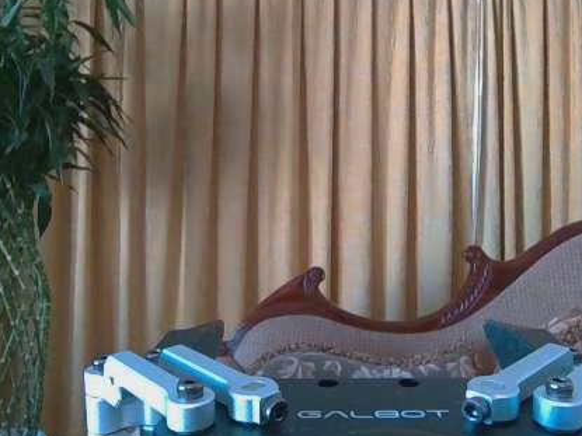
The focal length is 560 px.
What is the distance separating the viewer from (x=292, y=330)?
6.038ft

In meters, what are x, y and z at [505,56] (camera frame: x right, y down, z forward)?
(0.978, -0.736, 2.436)

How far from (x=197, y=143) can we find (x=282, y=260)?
0.646 m

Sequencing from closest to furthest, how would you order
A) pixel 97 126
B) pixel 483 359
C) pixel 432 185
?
pixel 483 359 → pixel 97 126 → pixel 432 185

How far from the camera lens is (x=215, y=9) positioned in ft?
8.174

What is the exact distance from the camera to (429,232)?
95.31 inches

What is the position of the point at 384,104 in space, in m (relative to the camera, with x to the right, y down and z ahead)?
(0.423, -0.510, 2.449)

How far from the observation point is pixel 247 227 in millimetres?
2498

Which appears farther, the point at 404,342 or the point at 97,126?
the point at 97,126

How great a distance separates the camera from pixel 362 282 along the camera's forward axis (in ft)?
7.985

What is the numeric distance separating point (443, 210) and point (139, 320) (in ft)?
4.689

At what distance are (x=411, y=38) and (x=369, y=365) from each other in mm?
1507

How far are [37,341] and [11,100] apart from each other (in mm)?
778

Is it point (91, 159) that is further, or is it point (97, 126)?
point (91, 159)

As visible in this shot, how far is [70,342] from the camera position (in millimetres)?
2500

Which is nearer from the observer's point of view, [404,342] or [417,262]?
[404,342]

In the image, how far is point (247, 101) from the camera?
2488 millimetres

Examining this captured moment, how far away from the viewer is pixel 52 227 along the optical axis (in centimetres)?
249.2

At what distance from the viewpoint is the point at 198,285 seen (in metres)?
2.516

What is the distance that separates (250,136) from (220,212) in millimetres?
364

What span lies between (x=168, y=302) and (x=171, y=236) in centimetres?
29.6

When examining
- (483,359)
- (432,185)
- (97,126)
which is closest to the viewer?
(483,359)

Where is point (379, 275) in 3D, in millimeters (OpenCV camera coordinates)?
(395, 256, 2449)
